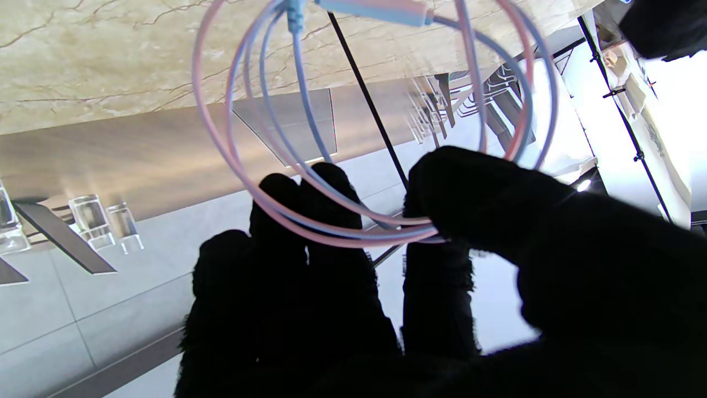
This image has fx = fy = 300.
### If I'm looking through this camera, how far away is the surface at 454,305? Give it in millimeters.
114

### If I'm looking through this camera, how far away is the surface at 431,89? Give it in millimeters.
908

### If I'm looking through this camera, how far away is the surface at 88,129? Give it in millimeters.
364

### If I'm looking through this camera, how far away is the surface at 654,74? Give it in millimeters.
2472

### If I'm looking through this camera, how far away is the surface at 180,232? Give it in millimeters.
407

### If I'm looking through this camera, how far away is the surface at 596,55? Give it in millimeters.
1611

